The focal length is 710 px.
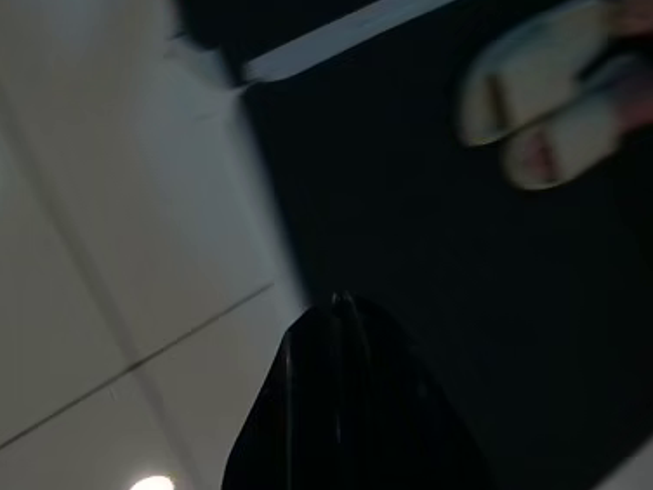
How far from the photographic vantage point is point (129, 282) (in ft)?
2.74

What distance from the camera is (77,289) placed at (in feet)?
2.65

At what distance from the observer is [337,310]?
100mm

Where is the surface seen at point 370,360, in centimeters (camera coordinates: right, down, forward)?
(0.5, 1.4, 8.7)

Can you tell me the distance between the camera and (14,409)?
805mm

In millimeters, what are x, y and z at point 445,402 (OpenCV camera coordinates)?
(14, 18, 86)

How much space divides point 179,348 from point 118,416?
0.11m

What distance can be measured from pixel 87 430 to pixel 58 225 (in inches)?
10.68

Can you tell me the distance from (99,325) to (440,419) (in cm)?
80.6

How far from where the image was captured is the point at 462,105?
77.0 centimetres

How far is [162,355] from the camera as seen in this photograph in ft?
2.97

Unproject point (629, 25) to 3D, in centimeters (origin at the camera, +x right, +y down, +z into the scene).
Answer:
(36.3, -26.5, 85.7)

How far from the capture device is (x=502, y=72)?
76.3cm

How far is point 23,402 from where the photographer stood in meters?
0.81

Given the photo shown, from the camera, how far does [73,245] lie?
2.614 feet
